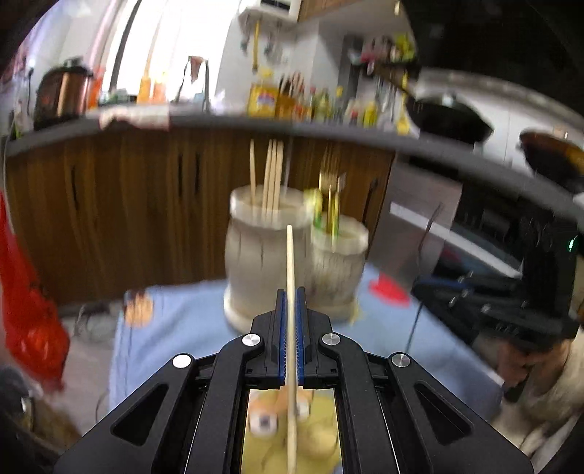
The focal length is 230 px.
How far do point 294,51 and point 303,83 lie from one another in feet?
1.196

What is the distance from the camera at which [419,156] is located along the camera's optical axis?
496 mm

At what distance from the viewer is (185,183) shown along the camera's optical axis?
70.6 cm

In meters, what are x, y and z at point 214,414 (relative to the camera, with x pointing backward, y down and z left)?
(-0.045, 0.047, 0.021)

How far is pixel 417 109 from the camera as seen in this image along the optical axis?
21.83 inches

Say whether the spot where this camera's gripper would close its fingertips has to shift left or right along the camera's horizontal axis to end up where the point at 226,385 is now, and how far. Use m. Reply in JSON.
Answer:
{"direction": "left", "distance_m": 0.020}

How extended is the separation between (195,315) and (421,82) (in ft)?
4.256

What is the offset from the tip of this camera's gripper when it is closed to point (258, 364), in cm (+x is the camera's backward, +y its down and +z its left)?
(6.0, 0.9, 1.2)

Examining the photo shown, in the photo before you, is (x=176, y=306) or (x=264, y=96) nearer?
(x=176, y=306)

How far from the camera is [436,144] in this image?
14.75 inches

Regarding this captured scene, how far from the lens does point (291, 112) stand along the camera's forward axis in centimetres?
110.3

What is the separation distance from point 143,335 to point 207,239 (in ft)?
2.229

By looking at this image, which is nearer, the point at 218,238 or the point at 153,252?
the point at 153,252

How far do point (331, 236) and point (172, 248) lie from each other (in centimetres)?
70.7

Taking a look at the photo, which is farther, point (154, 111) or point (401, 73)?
point (401, 73)

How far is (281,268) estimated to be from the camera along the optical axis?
0.205m

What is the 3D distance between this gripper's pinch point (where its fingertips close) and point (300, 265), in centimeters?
8.7

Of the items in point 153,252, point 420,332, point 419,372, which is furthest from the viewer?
point 153,252

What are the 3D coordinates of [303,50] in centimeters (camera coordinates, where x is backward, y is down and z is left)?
(-102.8, -119.4, -7.0)

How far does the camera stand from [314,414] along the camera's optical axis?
0.168 meters

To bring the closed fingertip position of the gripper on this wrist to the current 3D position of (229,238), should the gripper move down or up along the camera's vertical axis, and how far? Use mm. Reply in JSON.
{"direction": "up", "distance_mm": 37}

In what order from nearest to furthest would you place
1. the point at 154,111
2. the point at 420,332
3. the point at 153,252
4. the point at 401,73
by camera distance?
the point at 420,332
the point at 154,111
the point at 153,252
the point at 401,73

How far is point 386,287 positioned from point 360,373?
1.163 feet

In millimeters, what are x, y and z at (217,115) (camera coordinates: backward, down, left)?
(-631, -417, 248)

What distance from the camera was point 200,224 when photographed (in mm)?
807

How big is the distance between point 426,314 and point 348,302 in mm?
159

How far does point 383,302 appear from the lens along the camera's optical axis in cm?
33.9
